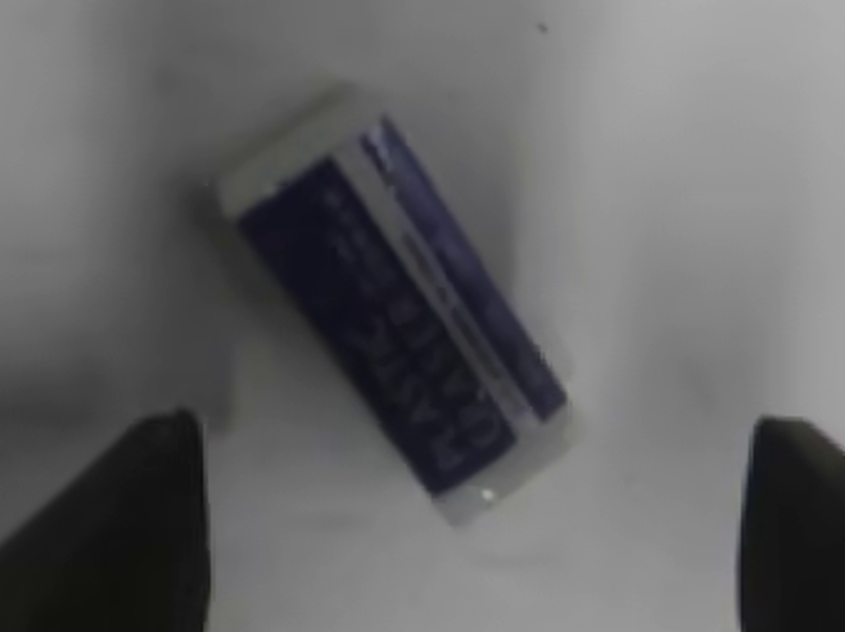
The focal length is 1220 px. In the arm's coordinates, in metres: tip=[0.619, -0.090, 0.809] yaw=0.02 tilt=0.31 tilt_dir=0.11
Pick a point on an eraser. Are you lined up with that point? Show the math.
Eraser: at (400, 303)
Spot straight below the gripper: (416, 431)
Offset right in the picture: about -0.002 m
Offset up in the picture: about 0.016 m
Picture right, in the arm's axes = (cos(yaw), sin(yaw)) = (cos(0.02), sin(0.02)) = (1.000, 0.020)
Picture up, in the arm's axes = (-sin(yaw), cos(yaw)) = (-0.020, 1.000)
Move = offset right * picture right + offset up * picture up = -0.002 * (1.000, 0.020) + 0.016 * (-0.020, 1.000) = (-0.002, 0.016) m
Target = tip + move = (0.619, -0.090) + (-0.002, 0.016) = (0.617, -0.074) m
Distance to move = sqrt((-0.002)^2 + 0.016^2) = 0.016 m
Lined up (within 0.02 m)? 0.016 < 0.02, so yes
